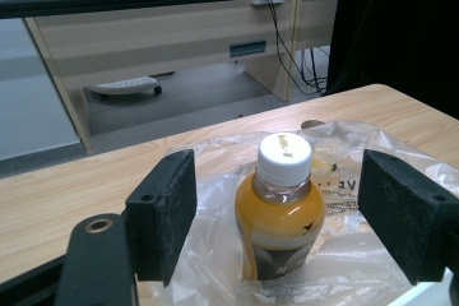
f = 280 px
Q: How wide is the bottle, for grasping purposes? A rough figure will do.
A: Around 56mm, I'd say.
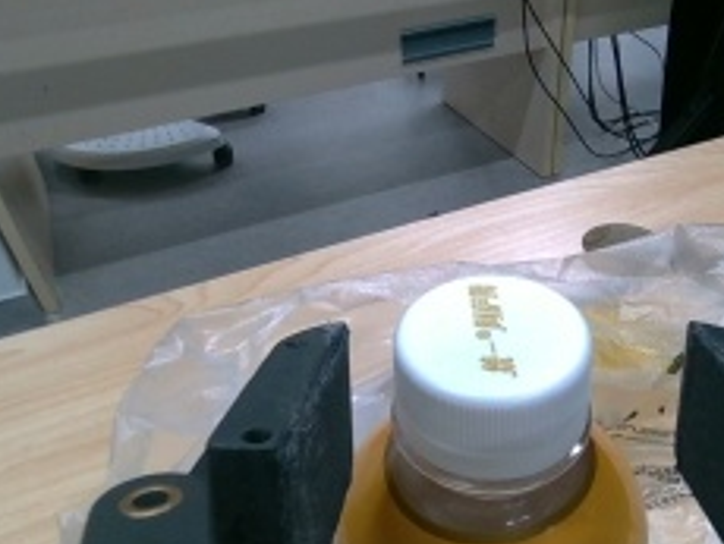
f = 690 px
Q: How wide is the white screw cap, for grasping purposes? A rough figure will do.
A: Around 28mm, I'd say.
